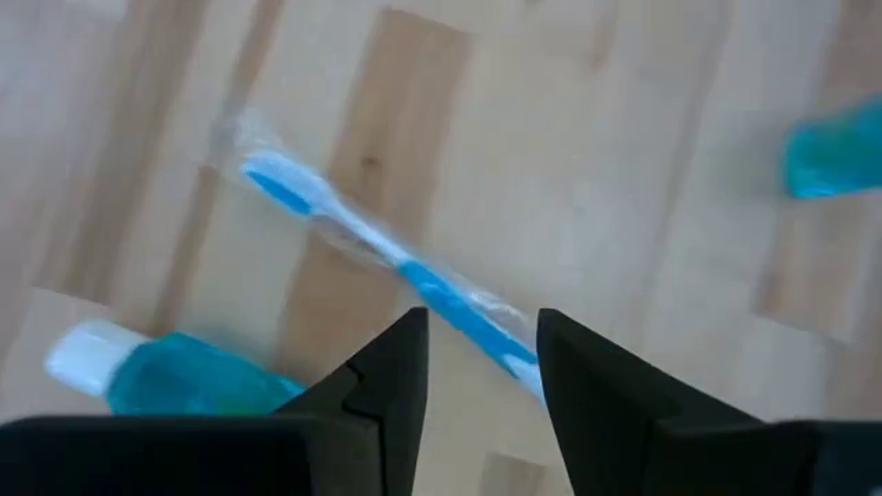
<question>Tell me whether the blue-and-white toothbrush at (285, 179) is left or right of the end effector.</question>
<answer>left</answer>
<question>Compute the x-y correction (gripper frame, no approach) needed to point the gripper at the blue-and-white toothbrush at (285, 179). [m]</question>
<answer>left by 0.066 m, up by 0.023 m</answer>
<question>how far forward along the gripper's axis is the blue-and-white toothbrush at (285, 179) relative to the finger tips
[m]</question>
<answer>0.061 m</answer>
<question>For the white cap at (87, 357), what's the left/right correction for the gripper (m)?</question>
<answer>left by 0.122 m</answer>
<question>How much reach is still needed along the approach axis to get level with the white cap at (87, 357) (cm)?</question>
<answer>2.3 cm</answer>
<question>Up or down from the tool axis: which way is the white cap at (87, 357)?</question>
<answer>down</answer>
